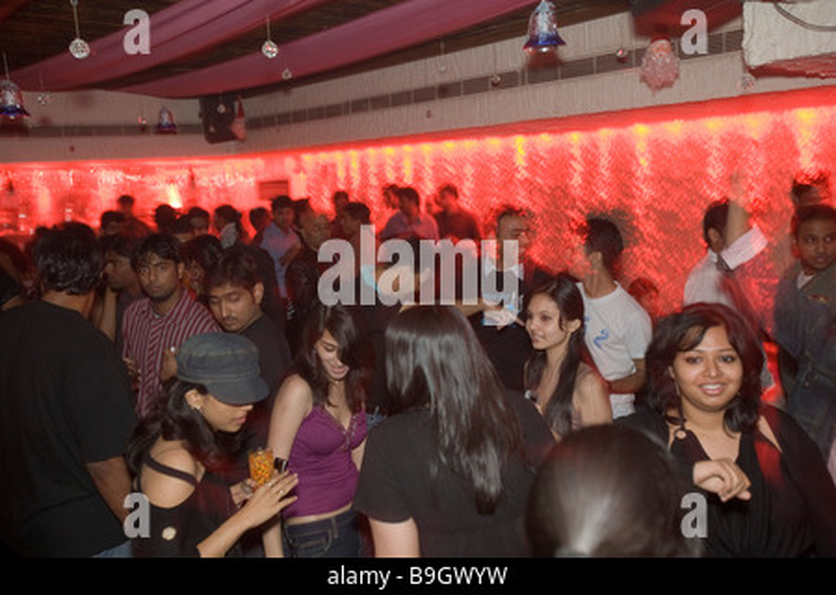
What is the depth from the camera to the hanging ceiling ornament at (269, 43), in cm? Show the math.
Edges: (266, 18), (276, 56)
True span across the view: about 22.2 cm
Span in pixels = sqrt((276 - 266)^2 + (56 - 18)^2) = 39 px
Focal length: about 690 px
Distance from the camera = focal length * true span / span in pixels = 690 * 22.2 / 39 = 392.8 cm
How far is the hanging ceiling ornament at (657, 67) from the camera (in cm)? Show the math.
Edges: (660, 37), (660, 90)
True span across the view: about 36.3 cm
Span in pixels = 90 - 37 = 53 px
Distance from the camera = focal length * true span / span in pixels = 690 * 36.3 / 53 = 472.6 cm
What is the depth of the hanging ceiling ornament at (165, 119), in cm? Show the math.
Edges: (165, 105), (165, 134)
True span across the view: about 29.8 cm
Span in pixels = 134 - 105 = 29 px
Distance from the camera = focal length * true span / span in pixels = 690 * 29.8 / 29 = 709.0 cm
